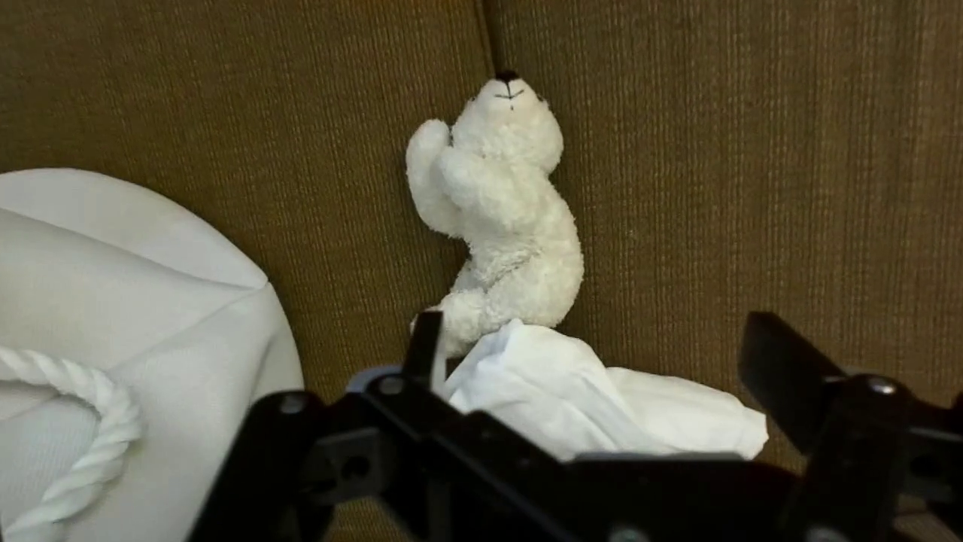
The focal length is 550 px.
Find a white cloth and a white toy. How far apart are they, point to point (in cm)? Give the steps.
White cloth: at (135, 296), depth ≈ 31.2 cm
White toy: at (490, 202), depth ≈ 31.3 cm
Gap across the image ≈ 20.7 cm
Depth gap = 31.3 - 31.2 = 0.1 cm
Straight-line distance = √(gap across the image² + depth gap²) = √(20.7² + 0.1²) = 20.7 cm
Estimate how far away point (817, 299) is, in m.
0.352
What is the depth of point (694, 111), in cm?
34.4
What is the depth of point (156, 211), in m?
0.393
